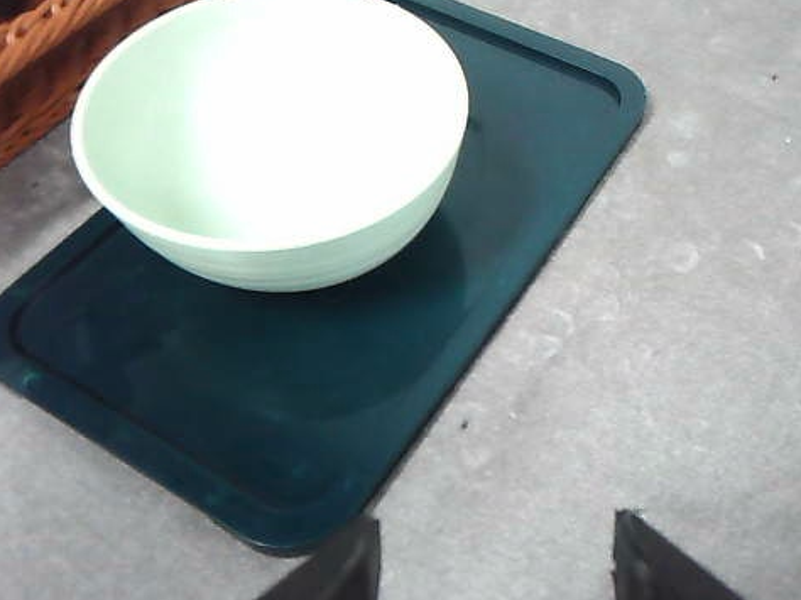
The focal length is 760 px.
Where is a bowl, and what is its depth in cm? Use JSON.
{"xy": [269, 132], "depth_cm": 31.8}
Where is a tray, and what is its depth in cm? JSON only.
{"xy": [272, 408], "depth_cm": 27.0}
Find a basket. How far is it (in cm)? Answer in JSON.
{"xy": [10, 87], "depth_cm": 30.1}
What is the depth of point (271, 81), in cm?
31.4
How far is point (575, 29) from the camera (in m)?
0.391
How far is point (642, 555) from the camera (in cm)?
10.8
